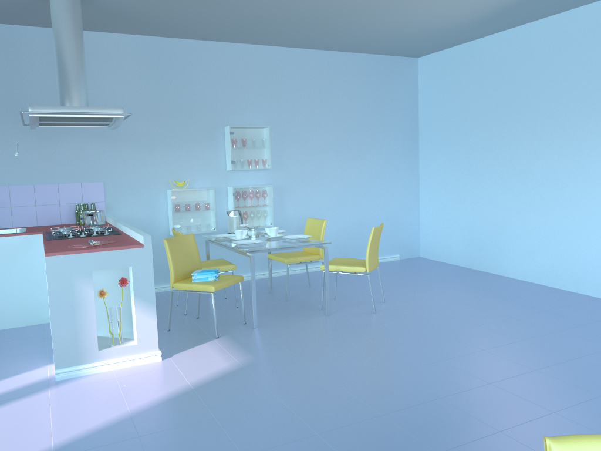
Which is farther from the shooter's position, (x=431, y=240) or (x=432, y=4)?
(x=431, y=240)

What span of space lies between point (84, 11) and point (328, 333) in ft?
10.5

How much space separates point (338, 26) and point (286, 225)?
7.05 feet

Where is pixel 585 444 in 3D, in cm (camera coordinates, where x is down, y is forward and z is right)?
(38, 90, 49)

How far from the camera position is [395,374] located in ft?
9.69

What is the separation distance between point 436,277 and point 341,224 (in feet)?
4.23

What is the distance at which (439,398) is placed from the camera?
104 inches

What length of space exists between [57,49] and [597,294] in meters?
4.72

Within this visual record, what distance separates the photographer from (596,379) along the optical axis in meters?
2.81

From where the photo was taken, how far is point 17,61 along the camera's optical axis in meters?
4.53

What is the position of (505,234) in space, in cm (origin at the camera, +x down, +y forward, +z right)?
(9, 537, 211)

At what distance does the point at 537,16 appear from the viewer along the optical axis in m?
4.80

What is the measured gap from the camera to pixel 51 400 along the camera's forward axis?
277cm

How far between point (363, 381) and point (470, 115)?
3806mm

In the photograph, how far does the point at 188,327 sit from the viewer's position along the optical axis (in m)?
3.99

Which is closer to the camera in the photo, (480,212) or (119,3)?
(119,3)

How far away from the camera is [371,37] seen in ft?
17.5

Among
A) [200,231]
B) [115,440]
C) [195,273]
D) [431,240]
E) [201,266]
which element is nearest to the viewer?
[115,440]

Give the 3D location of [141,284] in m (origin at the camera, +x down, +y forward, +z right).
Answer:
(0.37, 3.22, -0.99)

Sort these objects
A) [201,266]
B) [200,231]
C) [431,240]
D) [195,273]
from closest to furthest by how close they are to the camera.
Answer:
1. [195,273]
2. [201,266]
3. [200,231]
4. [431,240]

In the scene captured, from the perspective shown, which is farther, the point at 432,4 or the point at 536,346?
the point at 432,4

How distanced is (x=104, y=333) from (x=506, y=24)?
4511 mm

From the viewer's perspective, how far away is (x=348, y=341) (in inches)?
140
